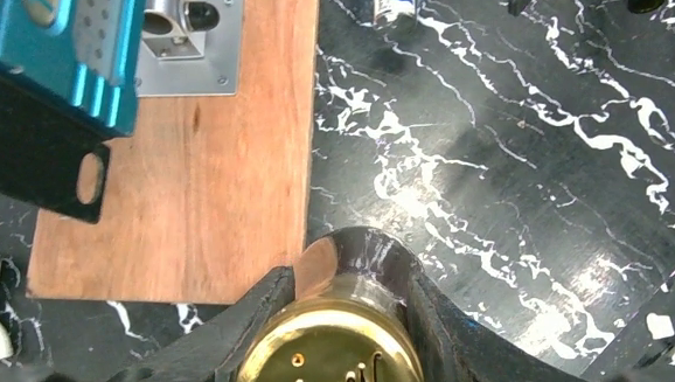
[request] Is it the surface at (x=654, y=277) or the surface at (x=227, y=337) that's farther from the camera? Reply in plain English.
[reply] Between the surface at (x=227, y=337) and the surface at (x=654, y=277), the one that lies farther from the camera is the surface at (x=654, y=277).
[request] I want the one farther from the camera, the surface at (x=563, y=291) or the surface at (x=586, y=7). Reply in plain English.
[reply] Of the two, the surface at (x=563, y=291) and the surface at (x=586, y=7), the farther is the surface at (x=586, y=7).
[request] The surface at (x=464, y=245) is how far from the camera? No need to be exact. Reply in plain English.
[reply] As far as I can tell, the surface at (x=464, y=245) is 39 cm from the camera.
